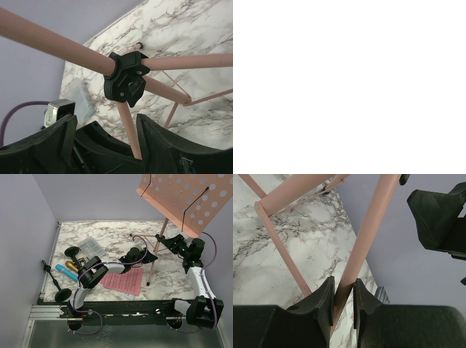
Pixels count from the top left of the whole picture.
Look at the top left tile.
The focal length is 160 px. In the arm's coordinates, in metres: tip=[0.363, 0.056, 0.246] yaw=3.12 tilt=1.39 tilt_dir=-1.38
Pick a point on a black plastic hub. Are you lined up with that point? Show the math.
Black plastic hub: pixel (125, 78)
Spot straight below the gripper: (205, 139)
Gap right in the image: about 0.017 m (as if seen from straight overhead; perspective puts the point's pixel left of the landing spot)
Gap up in the image: about 0.039 m
Image right, in the arm's axes = (cos(yaw), sin(yaw)) = (cos(3.12), sin(3.12)) = (-1.000, 0.022)
Image up, in the arm's axes = (-sin(yaw), cos(yaw)) = (-0.022, -1.000)
Move = gap right * image right + gap up * image up = 0.017 * (-1.000, 0.022) + 0.039 * (-0.022, -1.000) = (-0.018, -0.039) m
Goal = tip + move = (0.363, 0.056) + (-0.018, -0.039) = (0.345, 0.017) m
Distance to move = sqrt((-0.018)^2 + (-0.039)^2) = 0.043 m
Lined up (within 0.02 m)? 0.043 >= 0.02, so no
